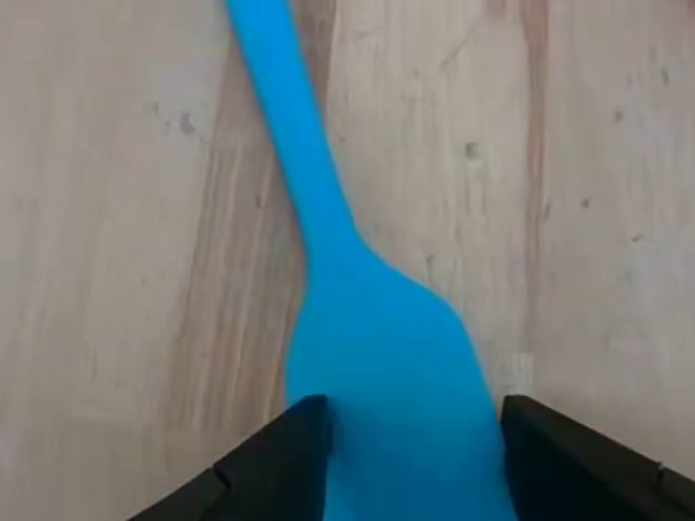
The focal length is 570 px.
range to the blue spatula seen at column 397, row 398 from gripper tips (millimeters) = 7
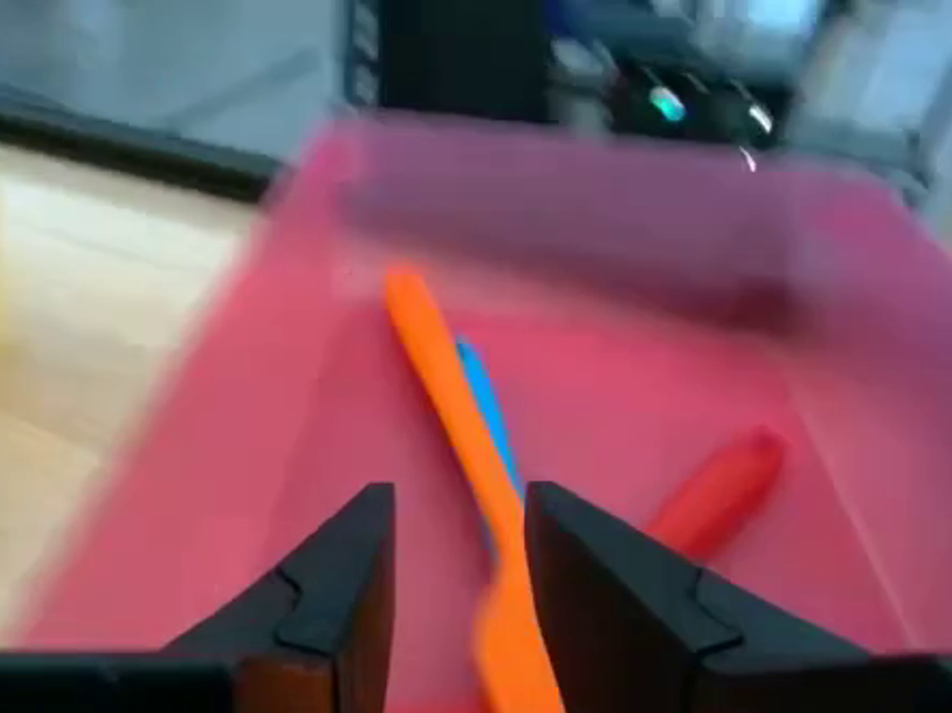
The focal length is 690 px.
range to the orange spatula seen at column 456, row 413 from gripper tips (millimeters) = 94
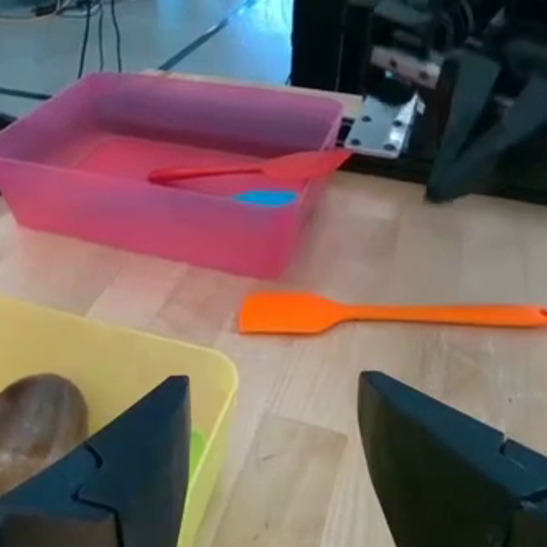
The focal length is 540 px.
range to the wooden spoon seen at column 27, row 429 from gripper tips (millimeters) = 194
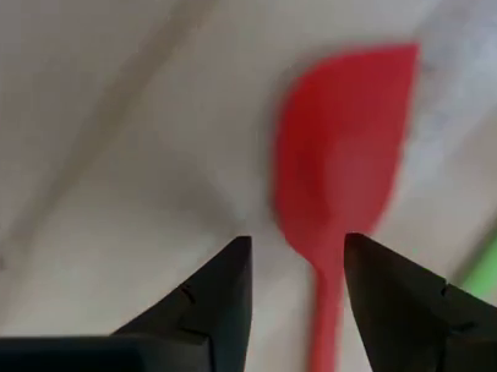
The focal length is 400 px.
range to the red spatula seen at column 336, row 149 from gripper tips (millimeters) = 30
